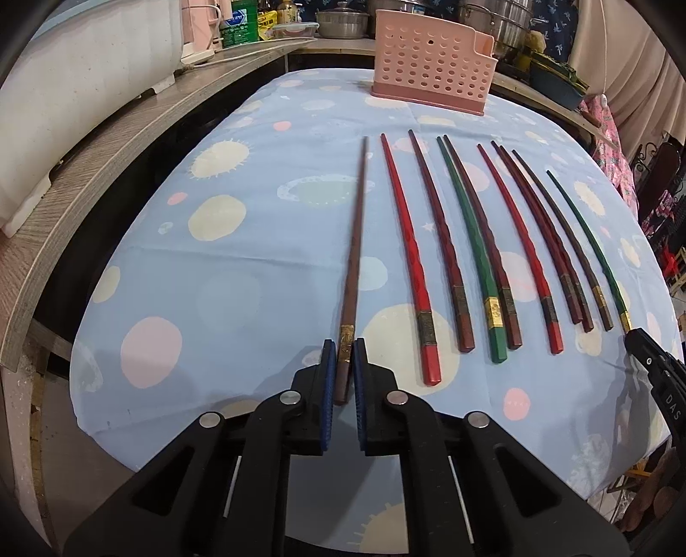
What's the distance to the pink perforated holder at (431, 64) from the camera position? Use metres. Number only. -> 0.270
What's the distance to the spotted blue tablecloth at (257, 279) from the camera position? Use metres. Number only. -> 0.153
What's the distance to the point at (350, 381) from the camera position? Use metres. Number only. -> 0.123
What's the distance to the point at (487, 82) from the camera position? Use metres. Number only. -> 0.278
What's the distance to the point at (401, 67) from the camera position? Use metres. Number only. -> 0.284
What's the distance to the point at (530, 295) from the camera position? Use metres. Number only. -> 0.150
